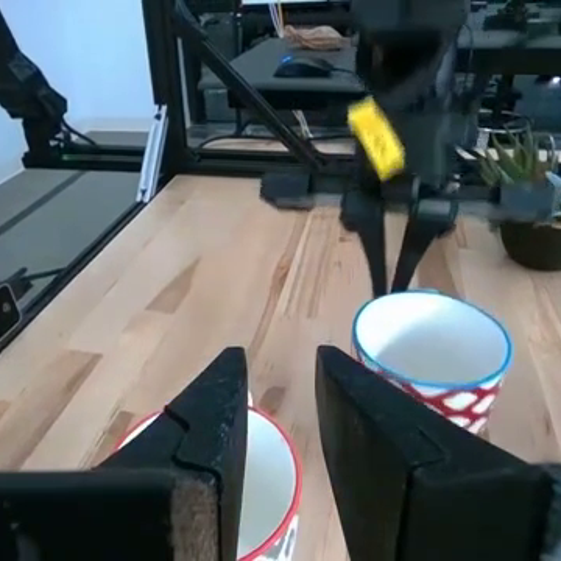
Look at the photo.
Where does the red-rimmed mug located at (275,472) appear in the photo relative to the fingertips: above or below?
below
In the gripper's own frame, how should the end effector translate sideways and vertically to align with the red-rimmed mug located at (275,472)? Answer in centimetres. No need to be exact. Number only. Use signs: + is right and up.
1, -9
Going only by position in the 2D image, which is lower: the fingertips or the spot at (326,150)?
the fingertips
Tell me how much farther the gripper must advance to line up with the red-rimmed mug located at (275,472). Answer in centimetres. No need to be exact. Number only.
8
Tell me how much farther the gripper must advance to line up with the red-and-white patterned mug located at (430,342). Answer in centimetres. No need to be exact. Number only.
17
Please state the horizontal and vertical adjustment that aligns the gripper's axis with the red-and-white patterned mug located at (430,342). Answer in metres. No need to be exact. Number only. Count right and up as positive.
0.10, -0.08
